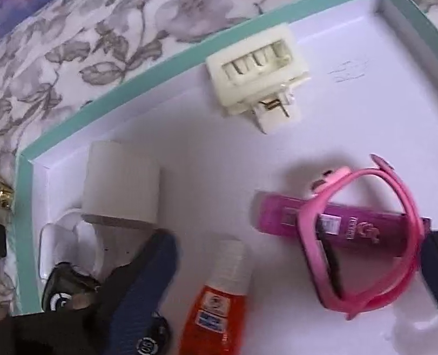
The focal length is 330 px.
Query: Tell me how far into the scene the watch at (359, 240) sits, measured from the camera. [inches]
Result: 5.2 inches.
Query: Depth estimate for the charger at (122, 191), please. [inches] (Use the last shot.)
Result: 6.9 inches.
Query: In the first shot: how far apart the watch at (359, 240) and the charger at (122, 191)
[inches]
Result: 4.8 inches.
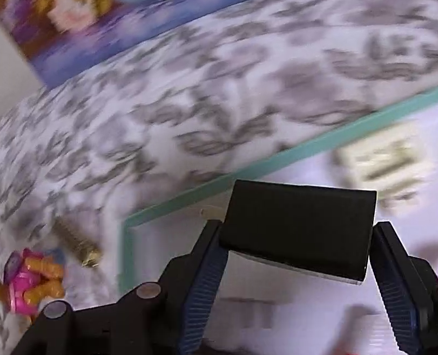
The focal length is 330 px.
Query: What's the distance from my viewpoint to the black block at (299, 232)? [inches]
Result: 3.9 inches.
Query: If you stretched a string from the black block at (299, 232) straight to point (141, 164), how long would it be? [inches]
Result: 9.2 inches.
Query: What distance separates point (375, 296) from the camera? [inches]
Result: 6.6 inches.
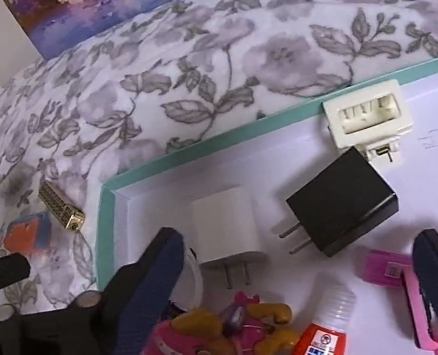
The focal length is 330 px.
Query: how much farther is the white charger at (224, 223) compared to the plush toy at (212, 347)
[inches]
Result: 2.1 inches.
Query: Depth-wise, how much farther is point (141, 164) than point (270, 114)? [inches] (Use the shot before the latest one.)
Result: 1.8 inches.
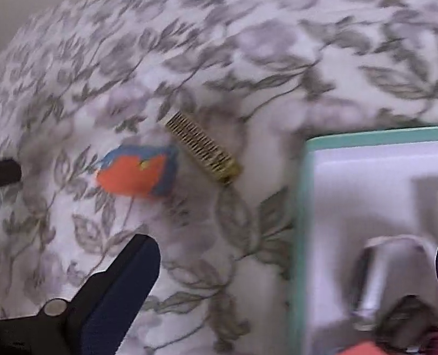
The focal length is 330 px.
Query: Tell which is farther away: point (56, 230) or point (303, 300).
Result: Point (56, 230).
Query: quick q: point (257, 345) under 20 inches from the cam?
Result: Yes.
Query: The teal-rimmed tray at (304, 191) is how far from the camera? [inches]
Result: 7.5 inches.
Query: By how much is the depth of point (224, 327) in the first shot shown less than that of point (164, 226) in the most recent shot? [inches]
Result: 4.6 inches.
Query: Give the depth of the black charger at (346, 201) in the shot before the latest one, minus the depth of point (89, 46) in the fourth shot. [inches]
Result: -10.7 inches.
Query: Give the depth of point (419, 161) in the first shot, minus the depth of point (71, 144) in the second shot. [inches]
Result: -10.0 inches.
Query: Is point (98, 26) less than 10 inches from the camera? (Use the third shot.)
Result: No.
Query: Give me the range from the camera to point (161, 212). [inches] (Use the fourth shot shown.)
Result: 10.2 inches.
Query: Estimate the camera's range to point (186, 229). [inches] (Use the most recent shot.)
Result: 9.6 inches.
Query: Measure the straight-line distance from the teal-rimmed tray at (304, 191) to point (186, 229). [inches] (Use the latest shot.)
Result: 3.8 inches.
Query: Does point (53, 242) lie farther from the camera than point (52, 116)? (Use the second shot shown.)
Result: No.
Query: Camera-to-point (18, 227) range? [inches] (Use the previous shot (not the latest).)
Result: 12.2 inches.
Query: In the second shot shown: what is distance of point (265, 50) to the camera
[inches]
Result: 11.9 inches.
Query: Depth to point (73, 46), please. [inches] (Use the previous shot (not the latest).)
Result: 19.1 inches.
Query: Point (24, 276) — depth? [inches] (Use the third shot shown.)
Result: 7.9 inches.
